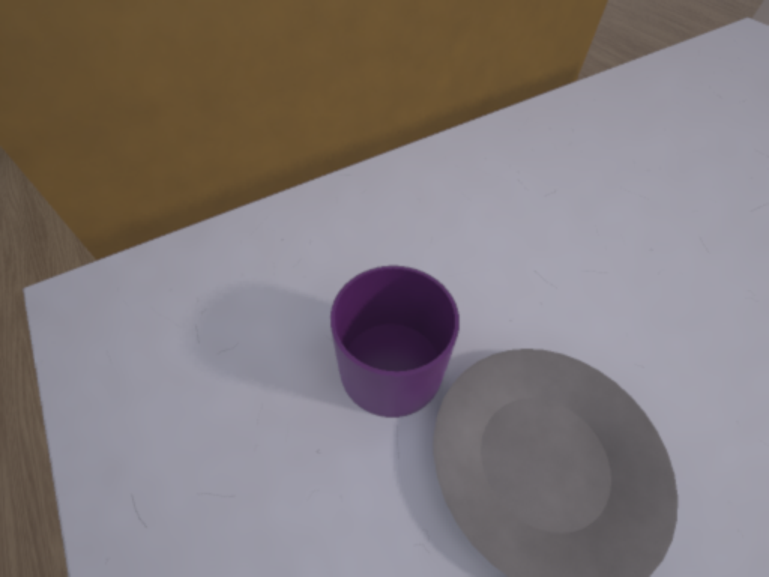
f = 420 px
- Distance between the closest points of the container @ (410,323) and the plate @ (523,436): 0.007 m
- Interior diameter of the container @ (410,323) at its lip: 0.077 m
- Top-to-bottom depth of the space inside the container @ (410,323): 0.073 m
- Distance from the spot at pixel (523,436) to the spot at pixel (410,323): 0.117 m
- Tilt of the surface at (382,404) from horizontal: 89 deg
